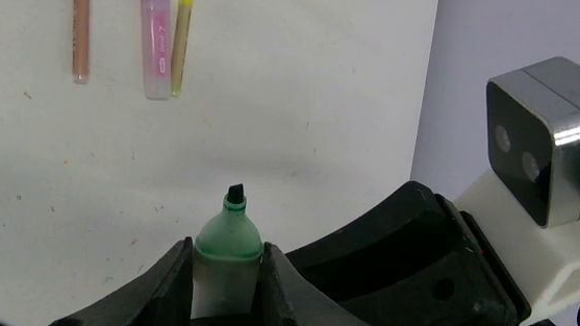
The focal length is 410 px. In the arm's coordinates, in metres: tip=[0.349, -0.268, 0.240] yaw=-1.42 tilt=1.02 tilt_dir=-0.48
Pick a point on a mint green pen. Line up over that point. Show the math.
Mint green pen: pixel (228, 234)
Spot straight below the gripper: (229, 251)
Error right in the picture ≈ -0.011 m
Error up in the picture ≈ 0.009 m
Picture right, in the arm's axes = (cos(yaw), sin(yaw)) = (cos(-1.42), sin(-1.42)) = (0.150, -0.989)
Picture up, in the arm's axes = (-sin(yaw), cos(yaw)) = (0.989, 0.150)
Move = error right · picture right + error up · picture up = -0.011 · (0.150, -0.989) + 0.009 · (0.989, 0.150) = (0.007, 0.012) m
Goal = tip + move = (0.349, -0.268) + (0.007, 0.012) = (0.356, -0.256) m
Length of the move = √(0.007² + 0.012²) = 0.014 m
Lined up before the move (within 0.02 m)? 0.014 < 0.02, so yes
